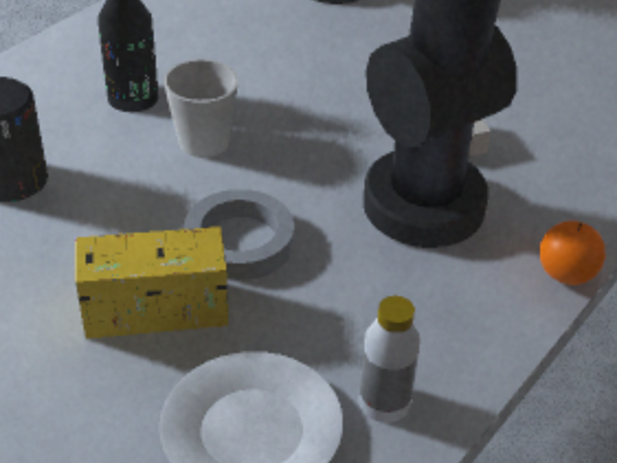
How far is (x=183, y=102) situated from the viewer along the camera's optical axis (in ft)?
3.757

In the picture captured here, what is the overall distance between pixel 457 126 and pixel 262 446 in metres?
0.353

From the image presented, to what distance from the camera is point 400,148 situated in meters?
1.079

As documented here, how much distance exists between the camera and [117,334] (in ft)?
3.312

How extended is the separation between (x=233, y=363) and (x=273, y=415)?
0.064 m

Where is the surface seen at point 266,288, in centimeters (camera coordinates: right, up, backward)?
(-4.1, -5.6, -106.1)

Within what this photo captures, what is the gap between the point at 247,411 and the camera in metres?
0.946

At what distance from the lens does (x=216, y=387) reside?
3.144 feet

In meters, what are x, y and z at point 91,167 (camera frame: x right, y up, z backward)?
(-0.233, 0.068, -1.187)

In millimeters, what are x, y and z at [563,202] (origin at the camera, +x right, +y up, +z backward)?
(280, 32, -1169)

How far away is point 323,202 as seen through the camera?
1.157 m

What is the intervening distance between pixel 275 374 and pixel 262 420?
0.157ft

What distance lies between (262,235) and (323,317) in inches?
5.05

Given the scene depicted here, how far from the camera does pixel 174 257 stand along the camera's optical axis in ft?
3.224

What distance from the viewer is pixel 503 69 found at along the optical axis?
101.7cm

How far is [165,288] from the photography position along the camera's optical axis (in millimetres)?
977
